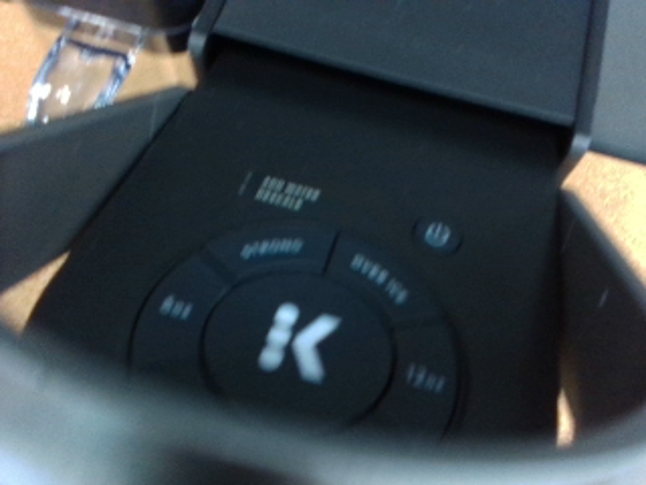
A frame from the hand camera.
Prompt: Any idea how far the surface at (535, 126) is from the surface at (154, 263)? Report lengths in cm. Answer in JSON.
Response: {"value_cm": 11.9}

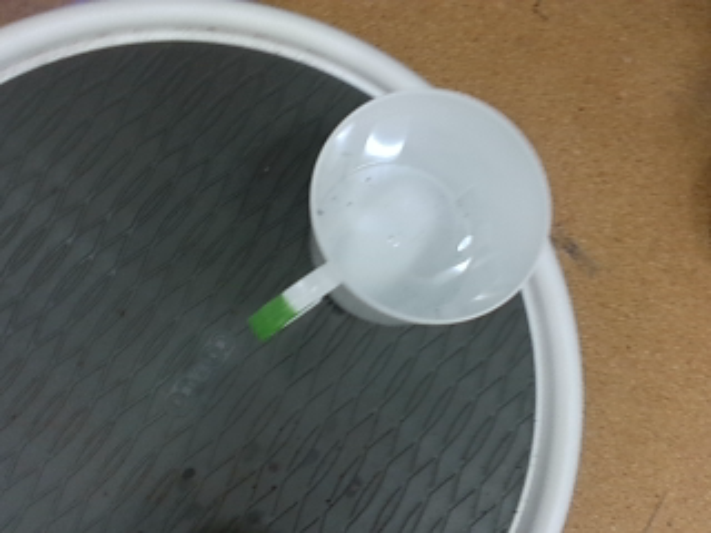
Prompt: Any idea how far the surface at (381, 365) is from the surface at (674, 460)? Report lengths in cm. Answer in JSON.
Response: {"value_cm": 30.2}

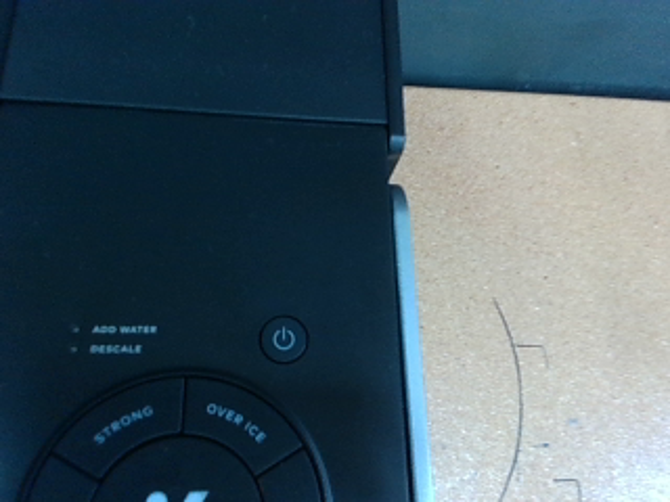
Prompt: Any idea how far the surface at (264, 264) is from the surface at (336, 243)? Report lengths in cm. Answer in JSON.
Response: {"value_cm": 2.0}

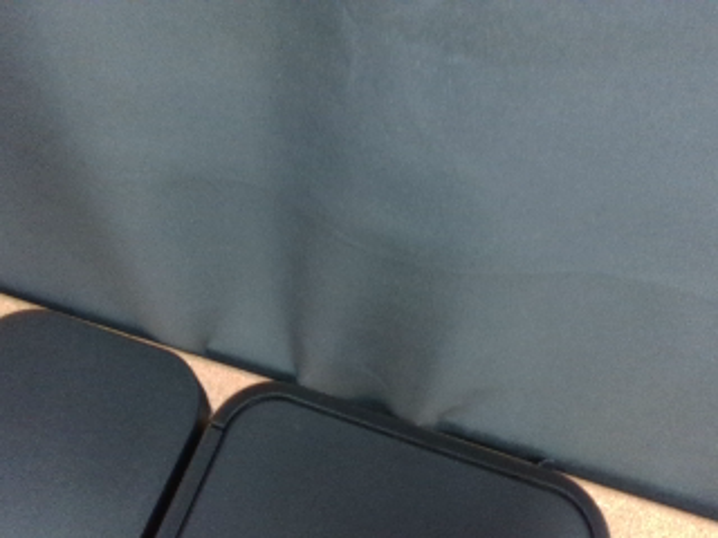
Prompt: Any idea how far the surface at (205, 122) is from the surface at (458, 451)? Report lengths in cm. Answer in JSON.
Response: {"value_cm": 22.1}

